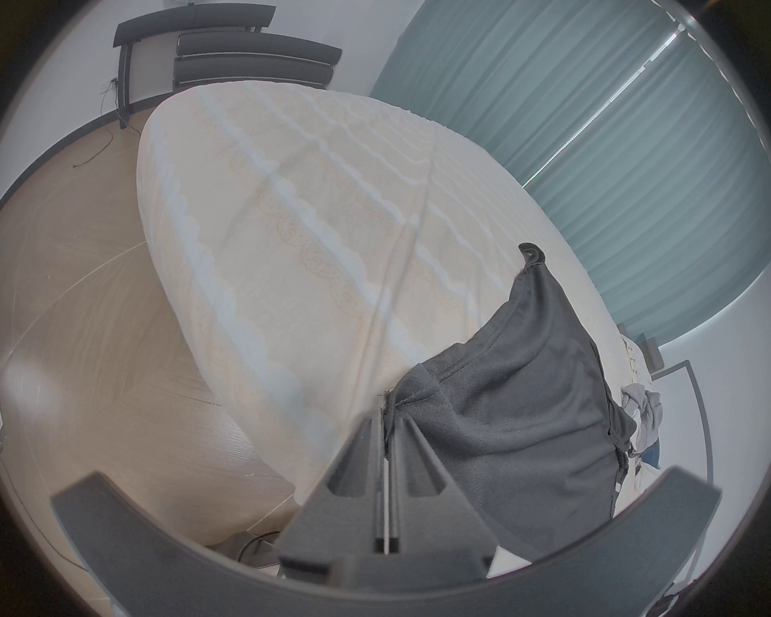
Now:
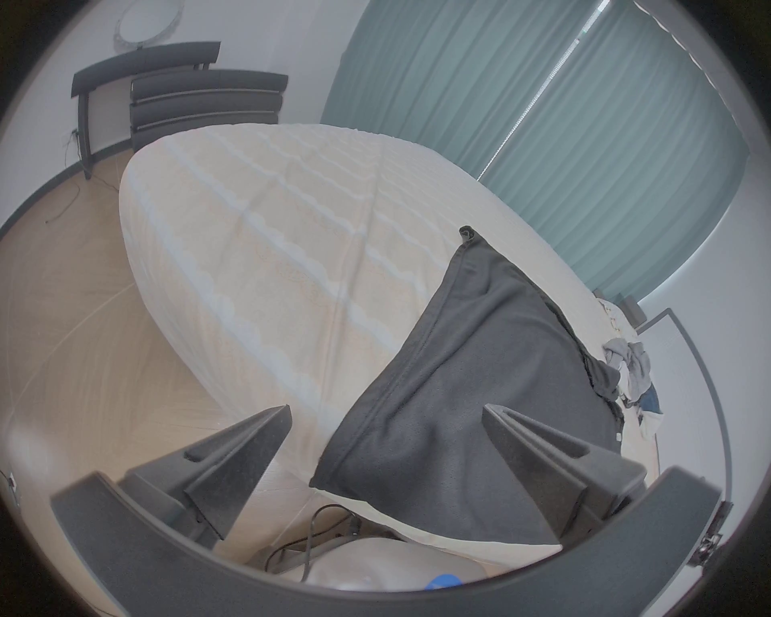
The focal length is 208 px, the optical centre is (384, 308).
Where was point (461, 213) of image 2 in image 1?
[513, 222]
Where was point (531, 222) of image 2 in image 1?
[570, 242]
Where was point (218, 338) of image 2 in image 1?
[210, 341]
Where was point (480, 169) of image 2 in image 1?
[527, 176]
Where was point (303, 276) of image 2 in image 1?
[335, 270]
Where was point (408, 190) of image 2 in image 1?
[461, 184]
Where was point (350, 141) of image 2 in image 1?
[403, 121]
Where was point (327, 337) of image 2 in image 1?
[356, 363]
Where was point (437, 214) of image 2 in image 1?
[490, 217]
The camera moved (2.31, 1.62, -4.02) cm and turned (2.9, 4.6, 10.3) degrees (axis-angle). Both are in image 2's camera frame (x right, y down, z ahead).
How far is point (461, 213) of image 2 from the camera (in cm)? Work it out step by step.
Match in image 1: (513, 222)
Lens distortion: too large to triangulate
Depth by eye: about 44.4 cm
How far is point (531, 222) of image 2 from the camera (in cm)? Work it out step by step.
Match in image 1: (570, 242)
Lens distortion: too large to triangulate
Depth by eye: about 129.6 cm
